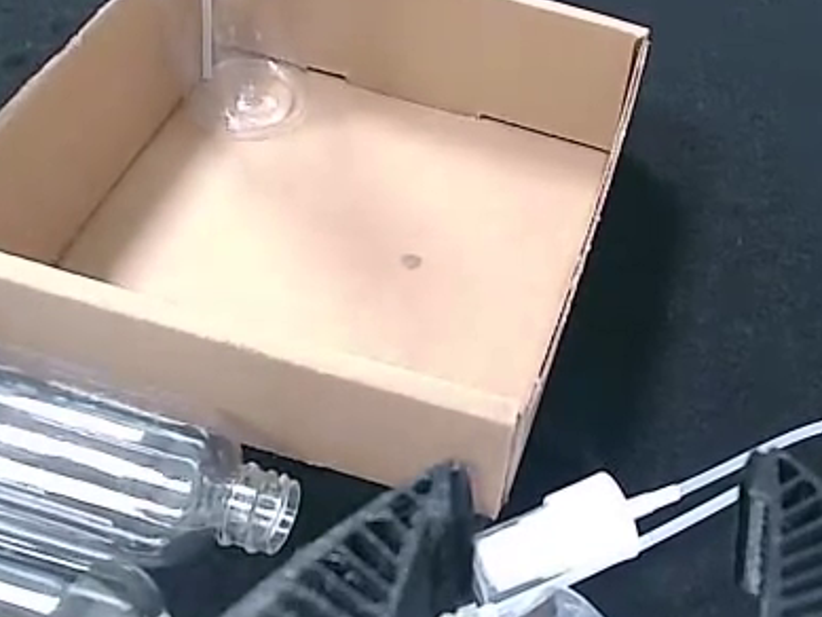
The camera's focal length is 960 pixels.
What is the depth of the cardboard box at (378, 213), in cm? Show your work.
Actual size ≈ 15.8 cm
Edges: (15, 96), (578, 278)
Size in pixels = sqrt((578 - 15)^2 + (278 - 96)^2) = 592 px
Distance = focal length * actual size / size in pixels = 960 * 15.8 / 592 = 25.6 cm
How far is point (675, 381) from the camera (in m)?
0.277
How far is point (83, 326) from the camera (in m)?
0.223
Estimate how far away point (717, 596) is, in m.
0.244
